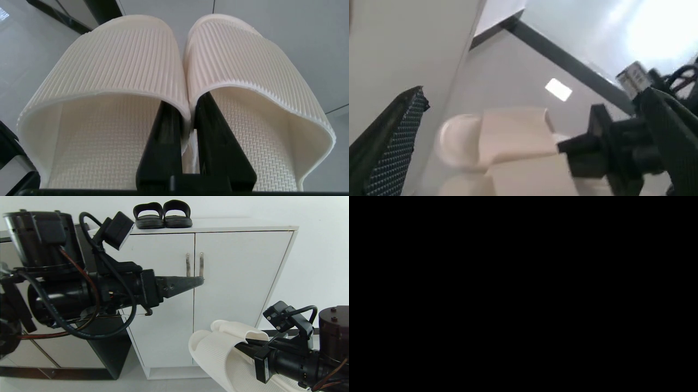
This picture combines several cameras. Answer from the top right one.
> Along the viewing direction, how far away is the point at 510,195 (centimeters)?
Approximately 26.7 cm.
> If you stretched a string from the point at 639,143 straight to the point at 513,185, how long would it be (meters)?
Approximately 0.128 m.
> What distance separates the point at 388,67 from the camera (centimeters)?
Approximately 37.4 cm.
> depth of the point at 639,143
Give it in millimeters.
Approximately 285 mm.
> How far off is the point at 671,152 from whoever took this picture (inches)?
Approximately 4.2 in.
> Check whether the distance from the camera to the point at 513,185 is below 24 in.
Yes.
